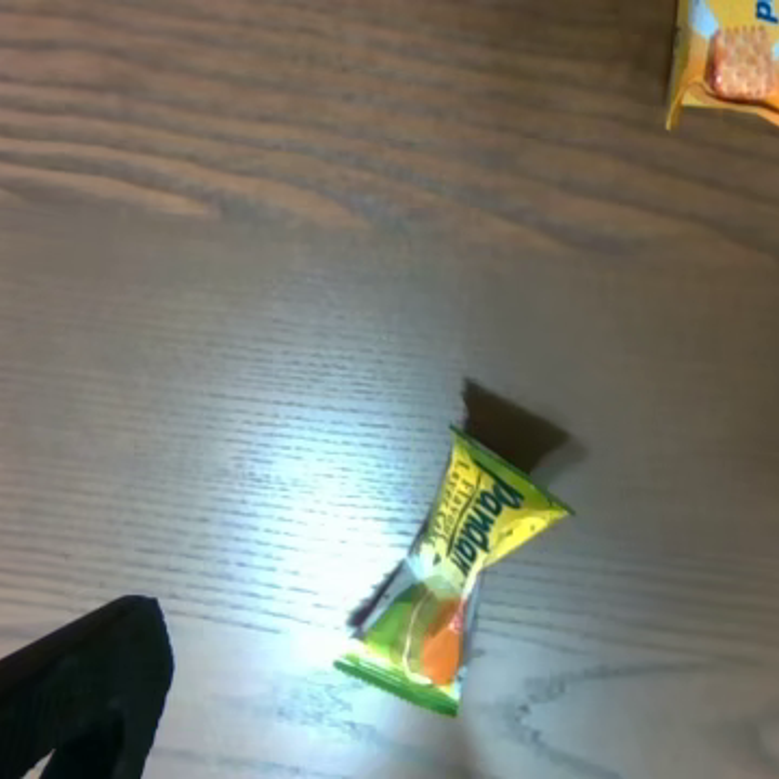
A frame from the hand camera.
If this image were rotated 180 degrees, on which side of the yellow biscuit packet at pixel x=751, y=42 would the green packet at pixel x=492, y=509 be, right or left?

right

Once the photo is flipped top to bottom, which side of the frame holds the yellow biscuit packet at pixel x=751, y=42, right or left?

right

